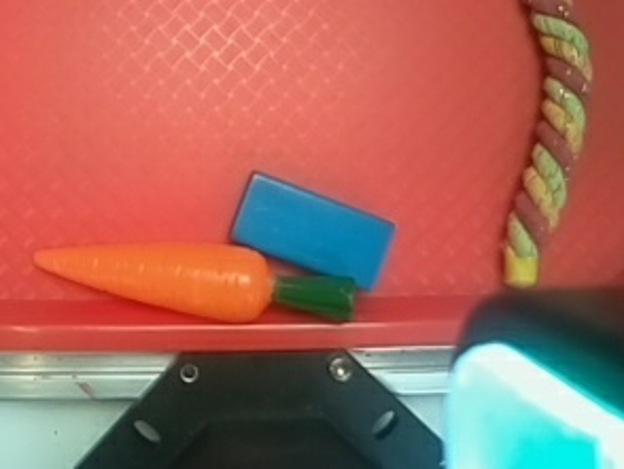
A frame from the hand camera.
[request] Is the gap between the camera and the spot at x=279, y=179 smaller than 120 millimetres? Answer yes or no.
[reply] No.
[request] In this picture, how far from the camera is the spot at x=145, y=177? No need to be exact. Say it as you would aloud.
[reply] Two hundred ninety-five millimetres.
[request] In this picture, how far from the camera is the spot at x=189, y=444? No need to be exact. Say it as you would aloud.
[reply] Two hundred ninety-four millimetres.
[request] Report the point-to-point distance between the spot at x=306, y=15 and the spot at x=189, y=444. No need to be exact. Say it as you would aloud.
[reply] One hundred eighty-eight millimetres.
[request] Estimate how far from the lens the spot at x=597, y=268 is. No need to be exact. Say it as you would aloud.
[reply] Three hundred twenty-six millimetres.
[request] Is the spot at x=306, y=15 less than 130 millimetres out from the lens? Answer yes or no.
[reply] No.
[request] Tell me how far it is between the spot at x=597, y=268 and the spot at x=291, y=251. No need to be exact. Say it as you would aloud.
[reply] One hundred thirty-six millimetres.
